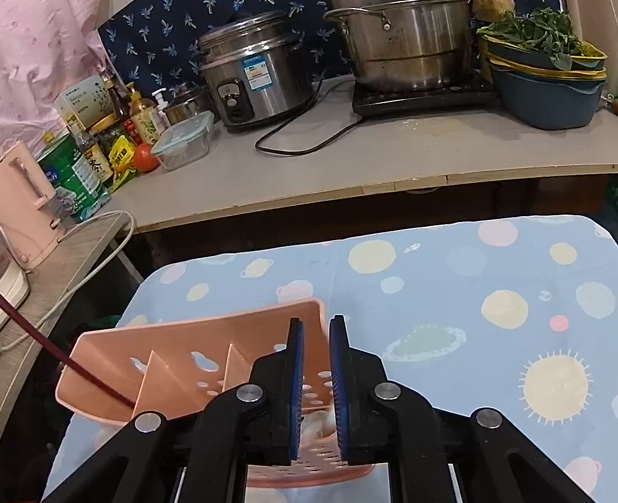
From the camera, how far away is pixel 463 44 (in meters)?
0.478

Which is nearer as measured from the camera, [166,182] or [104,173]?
[166,182]

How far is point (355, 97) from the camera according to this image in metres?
0.588

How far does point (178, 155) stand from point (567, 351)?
0.768m

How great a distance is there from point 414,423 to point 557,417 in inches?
8.75

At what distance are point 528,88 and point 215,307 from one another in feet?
1.847

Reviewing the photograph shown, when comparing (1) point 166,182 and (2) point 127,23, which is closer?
(1) point 166,182

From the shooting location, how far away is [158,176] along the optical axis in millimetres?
726

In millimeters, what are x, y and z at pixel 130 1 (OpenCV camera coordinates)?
(-657, -905, 801)

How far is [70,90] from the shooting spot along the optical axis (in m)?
0.771

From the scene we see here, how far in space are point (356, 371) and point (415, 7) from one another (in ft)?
1.866

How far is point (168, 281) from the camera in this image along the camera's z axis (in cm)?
46.9

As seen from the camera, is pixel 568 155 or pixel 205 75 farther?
pixel 205 75

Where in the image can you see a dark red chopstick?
(47, 347)

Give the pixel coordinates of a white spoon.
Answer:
(317, 421)

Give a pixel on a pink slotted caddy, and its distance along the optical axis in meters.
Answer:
[186,342], 0.187 meters

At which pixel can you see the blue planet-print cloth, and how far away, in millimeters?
(498, 305), 273 millimeters

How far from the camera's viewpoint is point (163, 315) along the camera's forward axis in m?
0.414

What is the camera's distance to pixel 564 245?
11.45 inches

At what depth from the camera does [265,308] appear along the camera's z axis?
164 mm

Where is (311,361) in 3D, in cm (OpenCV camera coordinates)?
(0.1, 6.4, 18.4)
